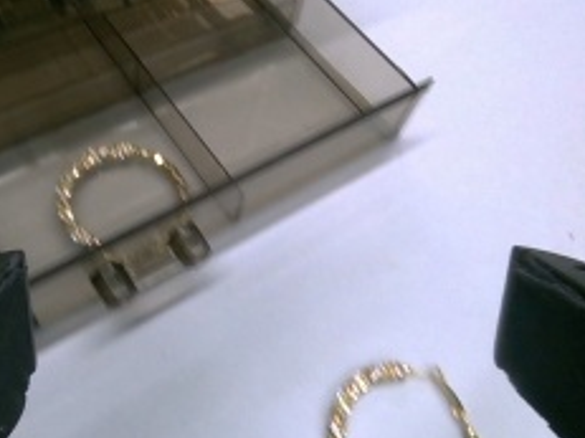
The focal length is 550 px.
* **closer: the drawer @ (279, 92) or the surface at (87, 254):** The surface at (87, 254).
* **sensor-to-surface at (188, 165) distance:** 19.4 cm.
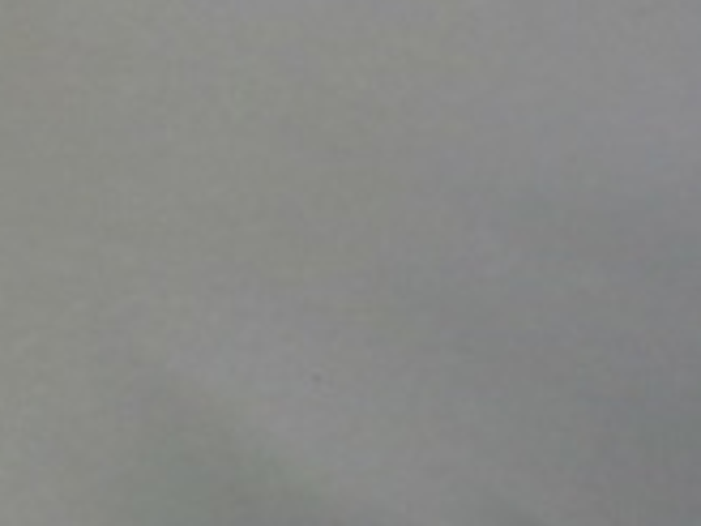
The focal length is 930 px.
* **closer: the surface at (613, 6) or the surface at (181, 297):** The surface at (181, 297).
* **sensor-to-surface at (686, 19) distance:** 20.0 cm.
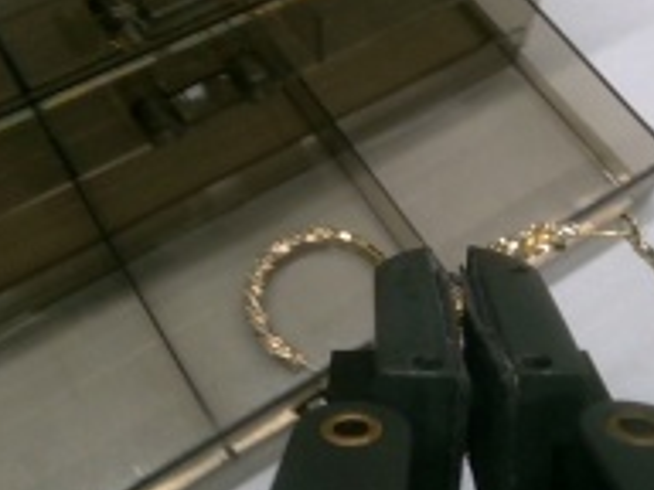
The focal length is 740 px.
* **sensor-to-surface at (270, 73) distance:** 18.7 cm.
